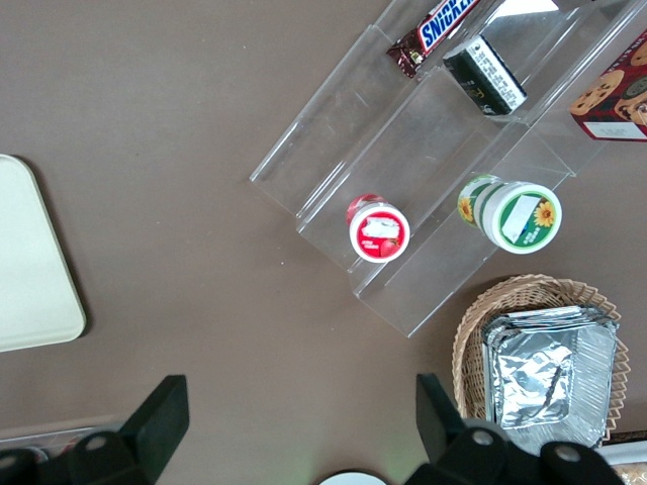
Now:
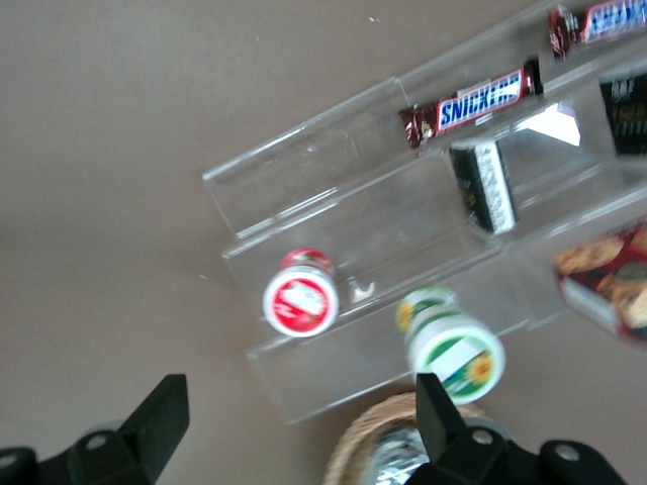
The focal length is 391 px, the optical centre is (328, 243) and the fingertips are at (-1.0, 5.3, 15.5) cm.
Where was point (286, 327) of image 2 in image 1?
[377, 257]
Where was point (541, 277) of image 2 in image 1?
[565, 132]
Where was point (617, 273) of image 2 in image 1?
[625, 96]
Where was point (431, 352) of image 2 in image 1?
[499, 219]
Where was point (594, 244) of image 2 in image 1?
[599, 84]
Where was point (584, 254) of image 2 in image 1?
[593, 95]
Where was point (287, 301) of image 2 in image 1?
[370, 236]
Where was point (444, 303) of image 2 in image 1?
[491, 183]
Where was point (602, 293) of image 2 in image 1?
[619, 115]
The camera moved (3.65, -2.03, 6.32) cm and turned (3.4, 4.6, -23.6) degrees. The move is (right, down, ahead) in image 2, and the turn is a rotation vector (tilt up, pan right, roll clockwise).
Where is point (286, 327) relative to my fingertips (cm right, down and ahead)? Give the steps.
In image 1: (377, 257)
Lens distortion: small
Without the rotation = (377, 257) rotated by (-3.4, -4.6, 23.6) degrees = (332, 292)
Parallax in x = 332 - 286 = 46 px
Pixels from centre = 332 - 328 = 4 px
Depth = (focal length * move right - pixels from centre * move ahead) / parallax = (391 * 3.65 - 4 * 6.32) / 46 = (1427.15 - 25.28) / 46 = 1401.87 / 46 = 30.5 cm
Right of the camera = (x - centre x) * depth / focal length = (286 - 328) * 30.5 / 391 = -3.3 cm
Down from the camera = (y - centre y) * depth / focal length = (327 - 243) * 30.5 / 391 = 6.6 cm
Offset = (right, down, depth) - fingertips = (-3.3, 6.6, 30.5) - (-1.0, 5.3, 15.5) = (-2.3, 1.3, 15.0) cm
Between the fingers? no
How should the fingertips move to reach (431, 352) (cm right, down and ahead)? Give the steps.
In image 1: (499, 219)
Lens distortion: small
Without the rotation = (499, 219) rotated by (-3.4, -4.6, 23.6) degrees = (455, 304)
Parallax in y = 304 - 352 = -48 px
Pixels from centre = 304 - 243 = 61 px
Depth = (focal length * move down - pixels from centre * move ahead) / parallax = (391 * (-2.03) - 61 * 6.32) / (-48) = (-793.73 - 385.52) / (-48) = -1179.25 / (-48) = 24.6 cm
Right of the camera = (x - centre x) * depth / focal length = (431 - 328) * 24.6 / 391 = 6.5 cm
Down from the camera = (y - centre y) * depth / focal length = (352 - 243) * 24.6 / 391 = 6.9 cm
Offset = (right, down, depth) - fingertips = (6.5, 6.9, 24.6) - (-1.0, 5.3, 15.5) = (7.5, 1.6, 9.1) cm
Between the fingers? no
